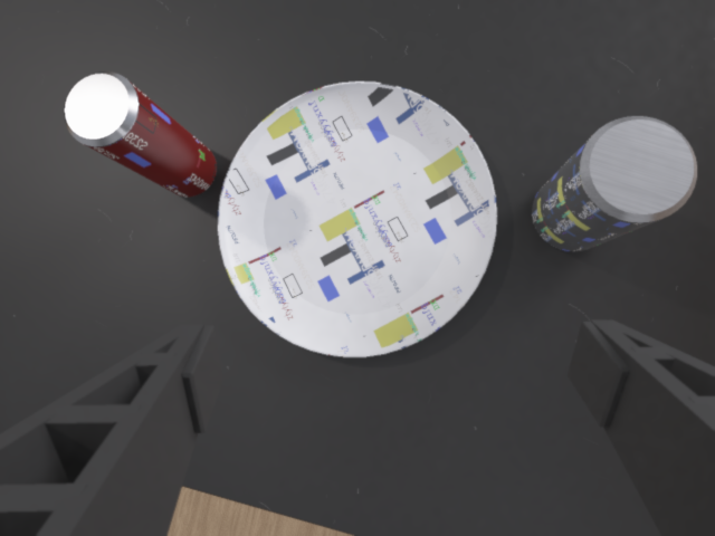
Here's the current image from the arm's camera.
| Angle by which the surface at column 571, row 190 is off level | 90 degrees |
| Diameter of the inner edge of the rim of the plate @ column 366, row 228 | 9 in |
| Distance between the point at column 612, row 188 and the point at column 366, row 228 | 8 in |
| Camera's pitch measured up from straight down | 9 degrees |
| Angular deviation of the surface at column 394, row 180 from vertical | 90 degrees |
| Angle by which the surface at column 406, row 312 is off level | 21 degrees |
